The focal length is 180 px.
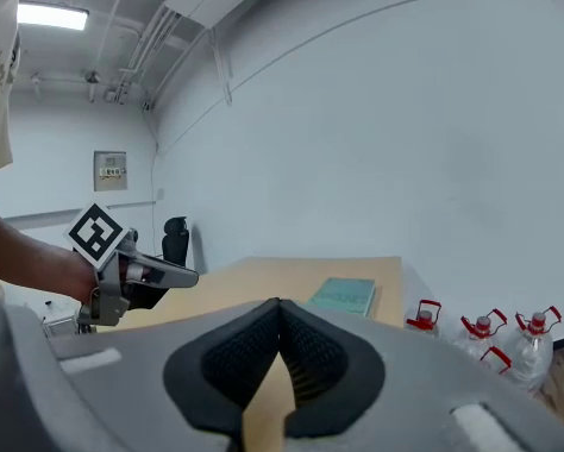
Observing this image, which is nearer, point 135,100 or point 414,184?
point 414,184

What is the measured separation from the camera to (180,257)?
159.0 cm

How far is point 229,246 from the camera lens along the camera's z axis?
147.4 cm

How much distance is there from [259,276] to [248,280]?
0.204 ft

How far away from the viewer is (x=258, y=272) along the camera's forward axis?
90.7cm

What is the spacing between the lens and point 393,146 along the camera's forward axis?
70.4cm

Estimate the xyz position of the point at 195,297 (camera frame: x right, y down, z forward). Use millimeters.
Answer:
(-350, 298, 673)

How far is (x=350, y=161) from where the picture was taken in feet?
2.716

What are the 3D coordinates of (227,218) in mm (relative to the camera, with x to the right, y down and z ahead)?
(-439, -61, 1423)

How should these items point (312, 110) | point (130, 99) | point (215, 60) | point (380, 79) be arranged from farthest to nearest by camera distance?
point (130, 99), point (215, 60), point (312, 110), point (380, 79)

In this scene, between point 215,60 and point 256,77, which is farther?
point 215,60

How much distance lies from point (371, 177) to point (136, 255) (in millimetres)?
893

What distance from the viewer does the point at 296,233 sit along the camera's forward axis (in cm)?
107.6

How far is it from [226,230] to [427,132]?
145.8 centimetres

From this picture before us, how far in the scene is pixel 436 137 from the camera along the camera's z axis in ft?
1.932

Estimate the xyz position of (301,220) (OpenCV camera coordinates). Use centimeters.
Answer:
(11.4, -3.1, 104.1)

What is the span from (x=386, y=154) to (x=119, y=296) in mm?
974

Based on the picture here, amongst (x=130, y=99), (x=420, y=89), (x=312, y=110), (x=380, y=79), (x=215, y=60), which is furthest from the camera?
(x=130, y=99)

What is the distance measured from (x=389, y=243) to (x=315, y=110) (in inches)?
31.32

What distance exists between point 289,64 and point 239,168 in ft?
2.584

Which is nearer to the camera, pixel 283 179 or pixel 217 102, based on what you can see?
pixel 283 179

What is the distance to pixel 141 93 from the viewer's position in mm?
1721

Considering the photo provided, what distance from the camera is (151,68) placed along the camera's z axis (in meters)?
1.471
